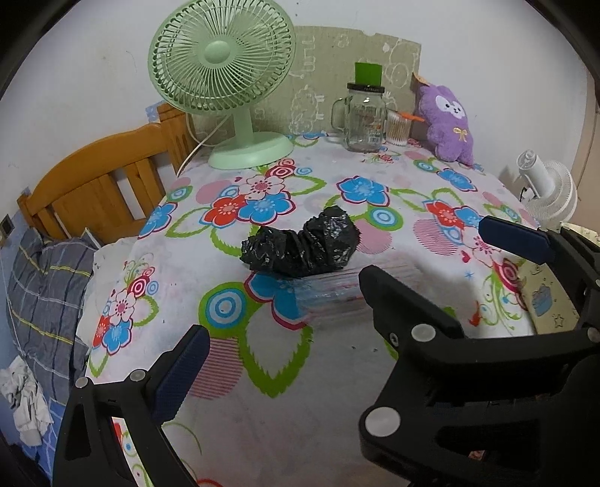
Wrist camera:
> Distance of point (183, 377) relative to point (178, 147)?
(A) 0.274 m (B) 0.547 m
B
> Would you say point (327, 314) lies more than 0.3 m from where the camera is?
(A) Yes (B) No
B
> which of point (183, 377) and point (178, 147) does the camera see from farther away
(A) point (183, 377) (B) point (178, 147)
B
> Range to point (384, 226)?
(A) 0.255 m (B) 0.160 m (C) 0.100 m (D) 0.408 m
A
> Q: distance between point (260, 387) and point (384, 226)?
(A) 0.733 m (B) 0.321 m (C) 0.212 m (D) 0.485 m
C
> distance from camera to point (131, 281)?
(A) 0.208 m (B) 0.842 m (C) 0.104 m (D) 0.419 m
A
